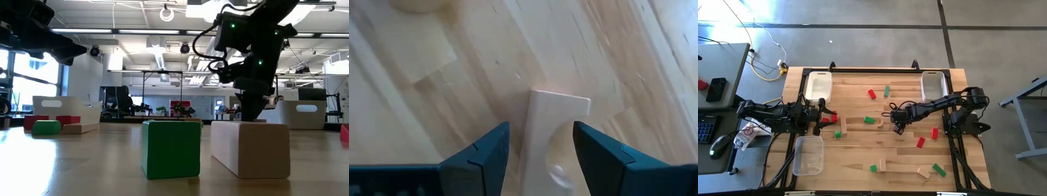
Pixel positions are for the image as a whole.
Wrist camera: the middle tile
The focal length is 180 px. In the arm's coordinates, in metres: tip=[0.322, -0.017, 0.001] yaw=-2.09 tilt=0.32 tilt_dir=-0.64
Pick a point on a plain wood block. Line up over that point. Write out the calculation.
Plain wood block: at (559, 109)
Where the gripper would land: (542, 125)
Error right in the image ≈ 0.011 m
Error up in the image ≈ 0.011 m
Image right, in the arm's axes = (cos(yaw), sin(yaw)) = (cos(-2.09), sin(-2.09)) = (-0.496, -0.868)
Image up, in the arm's axes = (-sin(yaw), cos(yaw)) = (0.868, -0.496)
Move = error right * image right + error up * image up = 0.011 * (-0.496, -0.868) + 0.011 * (0.868, -0.496) = (0.004, -0.015) m
New position = tip + move = (0.322, -0.017) + (0.004, -0.015) = (0.326, -0.032) m
Distance to move = sqrt(0.004^2 + (-0.015)^2) = 0.016 m
Already lined up (within 0.02 m)? 0.016 < 0.02, so yes
